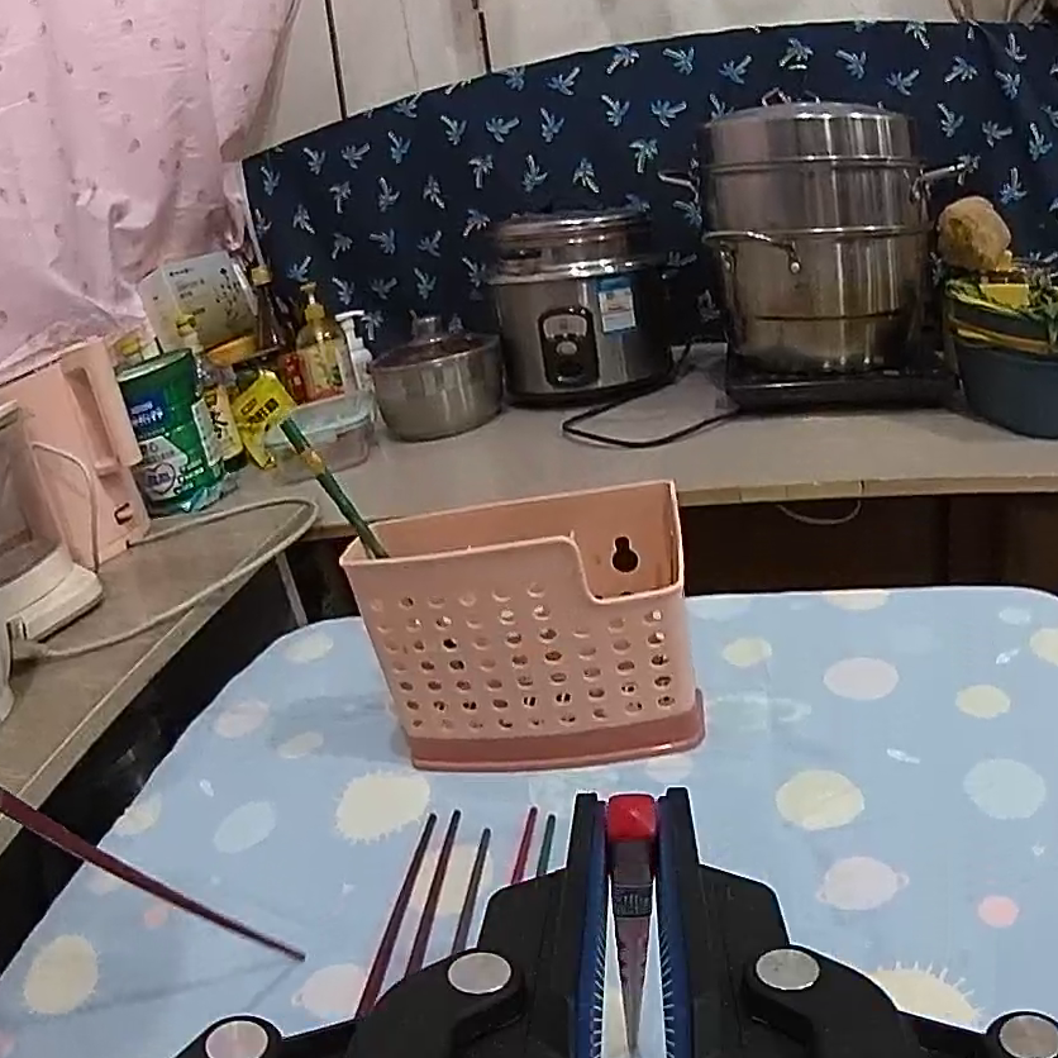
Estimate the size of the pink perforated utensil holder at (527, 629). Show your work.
True size ≈ 18.0 cm
Edges: (377, 656), (685, 614)
Size in pixels = √((685 - 377)² + (656 - 614)²) = 311 px
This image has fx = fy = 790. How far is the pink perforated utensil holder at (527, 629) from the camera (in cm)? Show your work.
Depth = focal length × true size / size in pixels = 790 × 18.0 / 311 = 45.7 cm
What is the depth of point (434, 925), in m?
0.37
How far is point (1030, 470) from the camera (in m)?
0.69
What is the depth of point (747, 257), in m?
0.83
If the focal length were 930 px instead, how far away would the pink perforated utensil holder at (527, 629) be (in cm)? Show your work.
Depth = focal length × true size / size in pixels = 930 × 18.0 / 311 = 53.8 cm
